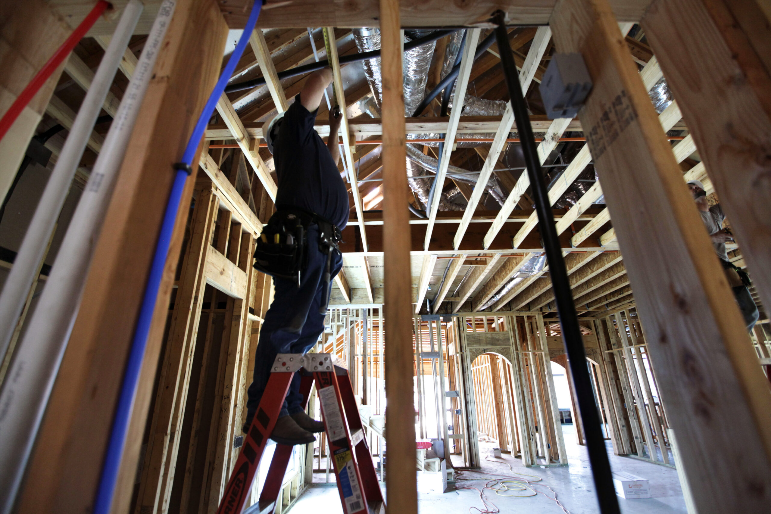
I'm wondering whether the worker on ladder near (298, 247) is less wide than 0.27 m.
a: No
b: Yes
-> a
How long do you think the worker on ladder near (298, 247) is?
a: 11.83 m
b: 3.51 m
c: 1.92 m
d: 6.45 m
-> c
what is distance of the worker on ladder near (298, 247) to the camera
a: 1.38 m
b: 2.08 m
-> b
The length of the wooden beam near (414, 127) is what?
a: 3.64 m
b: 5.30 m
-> a
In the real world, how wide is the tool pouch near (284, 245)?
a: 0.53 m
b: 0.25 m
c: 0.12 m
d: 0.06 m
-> b
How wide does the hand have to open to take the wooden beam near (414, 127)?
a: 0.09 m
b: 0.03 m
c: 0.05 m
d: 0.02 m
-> a
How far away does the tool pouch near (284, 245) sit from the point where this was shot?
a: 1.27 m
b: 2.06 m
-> b
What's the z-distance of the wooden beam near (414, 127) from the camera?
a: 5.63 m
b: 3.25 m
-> b
